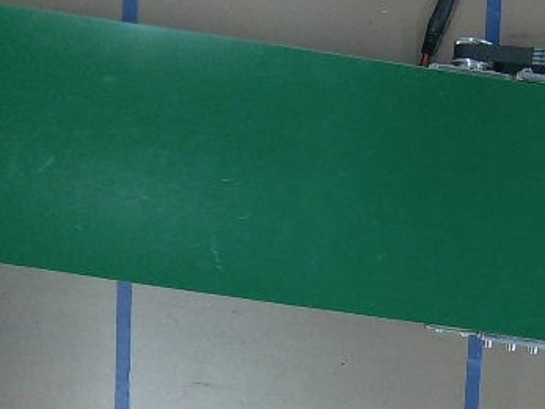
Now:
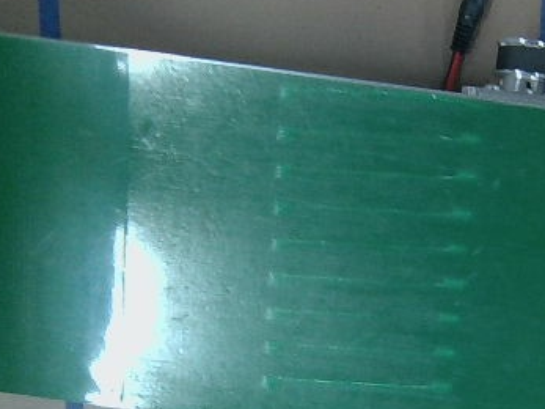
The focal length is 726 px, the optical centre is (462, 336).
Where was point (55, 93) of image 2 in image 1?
[144, 62]
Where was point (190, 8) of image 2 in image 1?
[233, 19]
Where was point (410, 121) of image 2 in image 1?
[392, 86]
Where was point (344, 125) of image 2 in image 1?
[346, 87]
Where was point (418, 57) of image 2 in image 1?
[396, 57]
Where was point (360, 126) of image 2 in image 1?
[357, 89]
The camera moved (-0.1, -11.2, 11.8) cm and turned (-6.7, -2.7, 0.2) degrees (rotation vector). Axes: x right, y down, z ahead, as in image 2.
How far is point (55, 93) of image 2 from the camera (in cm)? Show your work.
In image 1: (144, 62)
Lens distortion: small
With the camera's turn undone = (144, 62) rotated by (6.7, 2.7, -0.2) degrees = (167, -32)
Parallax in y = -32 - 93 = -125 px
Pixels from centre = -32 - 336 = -368 px
Depth = (focal length * move down - pixels from centre * move ahead) / parallax = (726 * (-11.2) - (-368) * 11.8) / (-125) = (-8131.2 - (-4342.4)) / (-125) = -3788.8 / (-125) = 30.3 cm
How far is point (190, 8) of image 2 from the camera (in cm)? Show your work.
In image 1: (233, 19)
Lens distortion: small
With the camera's turn undone = (233, 19) rotated by (6.7, 2.7, -0.2) degrees = (256, -82)
Parallax in y = -82 - 8 = -90 px
Pixels from centre = -82 - 336 = -418 px
Depth = (focal length * move down - pixels from centre * move ahead) / parallax = (726 * (-11.2) - (-418) * 11.8) / (-90) = (-8131.2 - (-4932.4)) / (-90) = -3198.8 / (-90) = 35.5 cm
